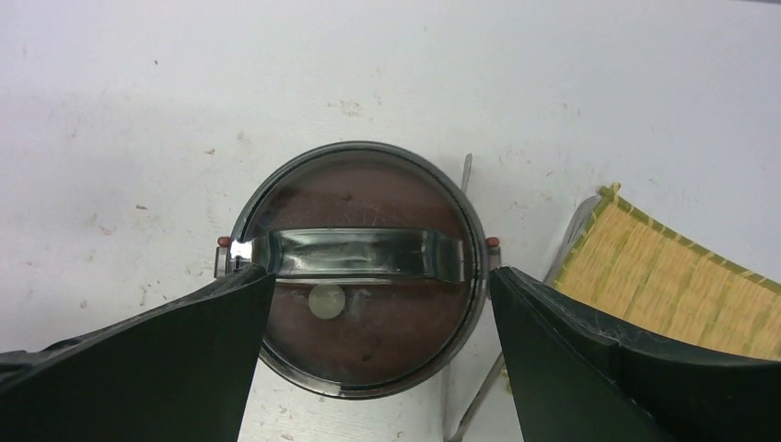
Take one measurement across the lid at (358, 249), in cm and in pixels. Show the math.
Actual size ≈ 13.8 cm
Endpoints: (331, 146), (397, 391)
Apparent size = √((397 − 331)² + (391 − 146)²) = 254 px
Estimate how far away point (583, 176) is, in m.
0.417
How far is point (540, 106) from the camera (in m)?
0.437
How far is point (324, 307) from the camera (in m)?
0.215
